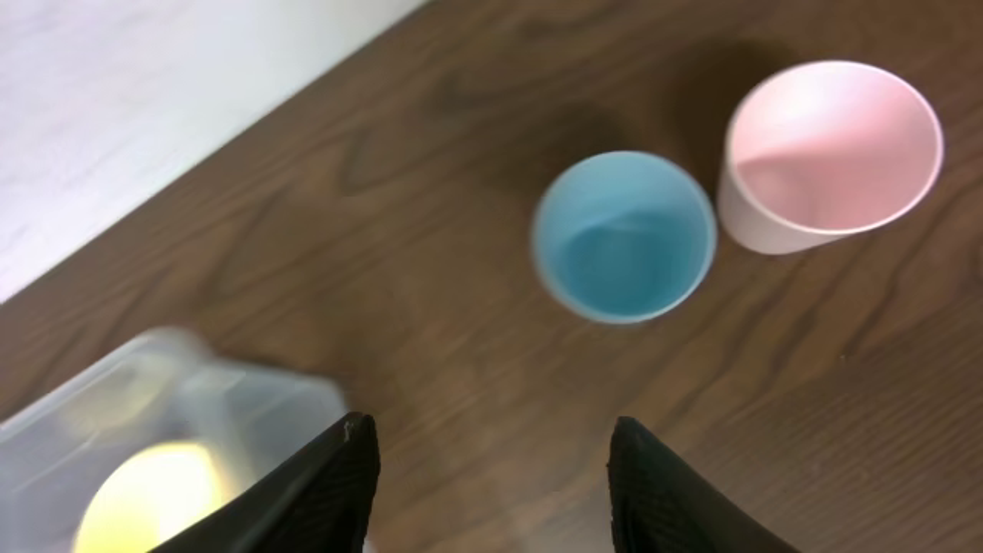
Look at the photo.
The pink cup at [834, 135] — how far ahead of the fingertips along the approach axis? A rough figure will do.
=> 18 cm.
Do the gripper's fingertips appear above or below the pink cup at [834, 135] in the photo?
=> Below.
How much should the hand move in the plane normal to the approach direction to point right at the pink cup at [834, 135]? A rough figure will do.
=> Right: 17 cm / up: 3 cm.
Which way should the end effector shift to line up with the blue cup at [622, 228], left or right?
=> Right.
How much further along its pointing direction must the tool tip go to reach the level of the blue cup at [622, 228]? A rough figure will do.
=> 21 cm.
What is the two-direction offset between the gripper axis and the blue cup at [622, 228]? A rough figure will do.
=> Right: 8 cm / down: 3 cm.
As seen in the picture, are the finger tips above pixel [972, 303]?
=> No.
